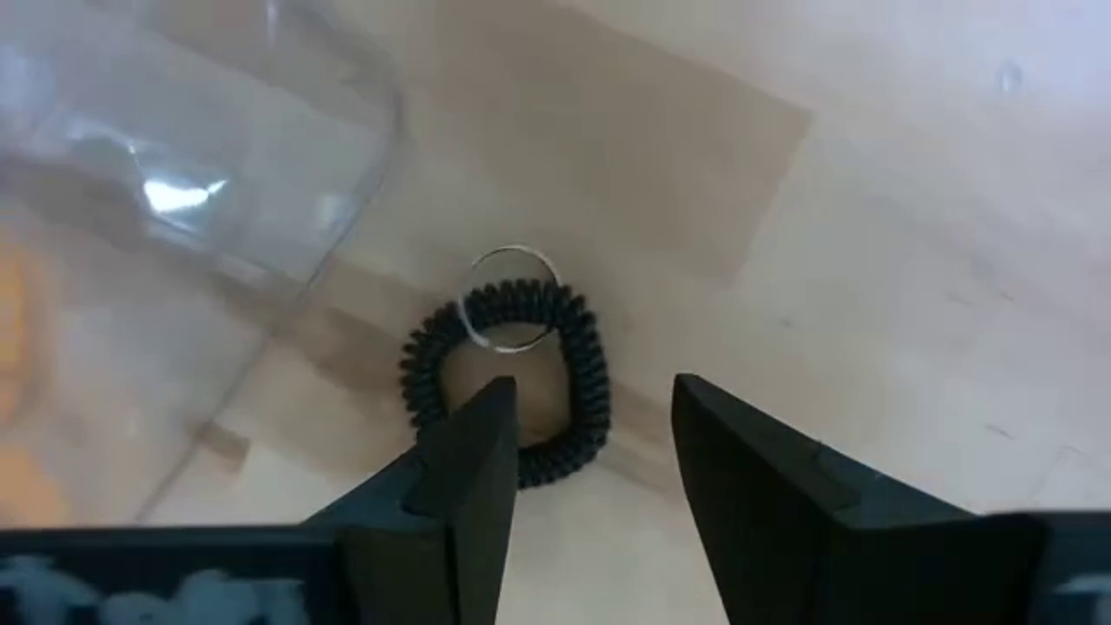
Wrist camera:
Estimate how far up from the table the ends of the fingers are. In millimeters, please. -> 29 mm
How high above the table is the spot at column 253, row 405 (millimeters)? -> 0 mm
